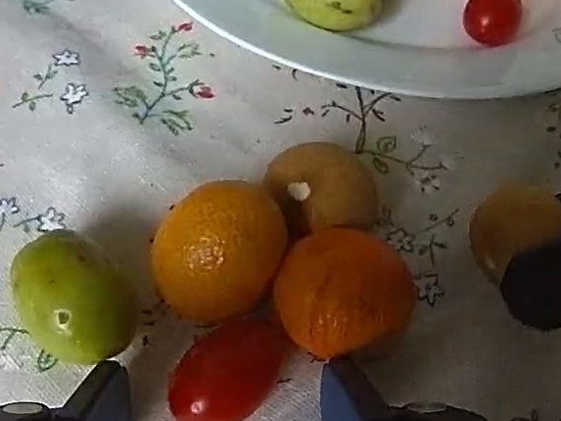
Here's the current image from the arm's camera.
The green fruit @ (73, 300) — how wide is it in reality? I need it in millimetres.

approx. 34 millimetres

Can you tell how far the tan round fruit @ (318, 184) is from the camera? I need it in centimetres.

approx. 18.0 centimetres

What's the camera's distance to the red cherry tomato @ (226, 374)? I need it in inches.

approx. 6.2 inches

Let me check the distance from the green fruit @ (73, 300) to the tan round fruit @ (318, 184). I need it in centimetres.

approx. 6.6 centimetres

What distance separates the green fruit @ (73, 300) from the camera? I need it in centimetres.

approx. 16.1 centimetres

